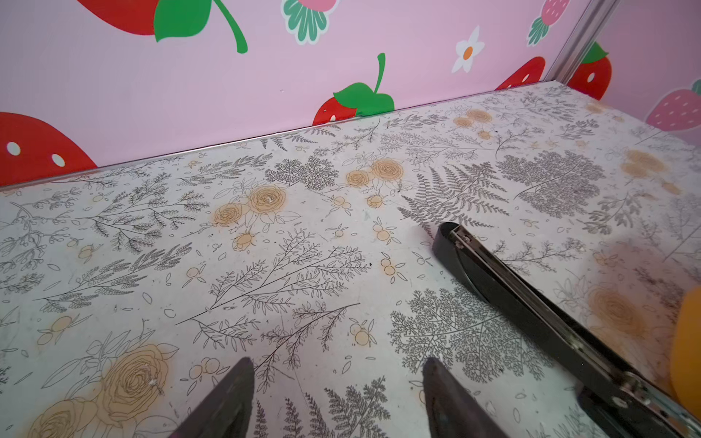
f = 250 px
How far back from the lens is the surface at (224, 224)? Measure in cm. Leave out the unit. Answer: 24.2
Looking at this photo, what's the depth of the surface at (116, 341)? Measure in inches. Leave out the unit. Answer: 6.9
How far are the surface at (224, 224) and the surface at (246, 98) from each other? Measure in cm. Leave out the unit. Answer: 18.0
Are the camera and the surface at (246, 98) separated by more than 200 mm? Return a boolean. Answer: true
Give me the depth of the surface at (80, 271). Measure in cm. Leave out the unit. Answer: 20.6
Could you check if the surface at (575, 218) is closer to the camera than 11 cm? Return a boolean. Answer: false
